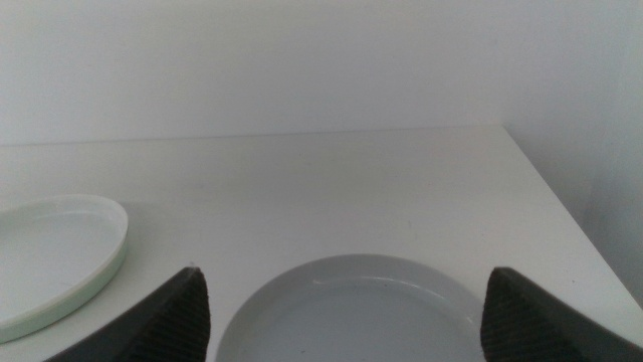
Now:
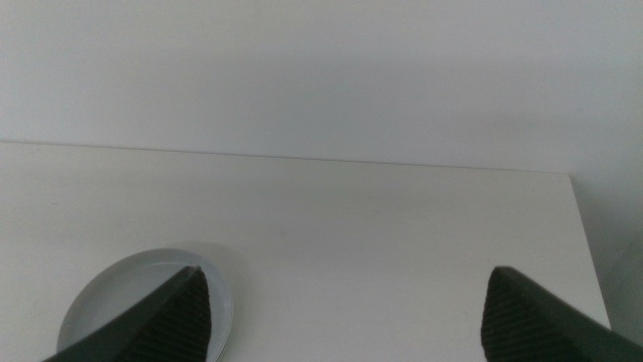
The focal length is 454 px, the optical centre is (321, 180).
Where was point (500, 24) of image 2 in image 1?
out of view
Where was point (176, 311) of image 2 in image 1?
on the gripper
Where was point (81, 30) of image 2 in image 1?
out of view
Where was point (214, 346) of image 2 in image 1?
[95, 267]
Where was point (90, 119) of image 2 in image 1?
out of view
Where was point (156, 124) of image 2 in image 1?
[62, 99]
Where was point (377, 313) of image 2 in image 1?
[305, 228]
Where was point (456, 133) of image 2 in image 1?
[379, 79]
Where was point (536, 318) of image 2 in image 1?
on the gripper
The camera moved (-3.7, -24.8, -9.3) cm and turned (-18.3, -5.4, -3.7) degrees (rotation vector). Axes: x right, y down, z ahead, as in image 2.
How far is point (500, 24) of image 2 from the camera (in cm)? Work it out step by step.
Same point in image 1: out of view, so can't triangulate
Depth by eye ~ 50.3 cm
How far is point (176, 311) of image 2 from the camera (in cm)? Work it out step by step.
Same point in image 1: it moves with the camera, so can't triangulate
Depth by eye ~ 9.6 cm
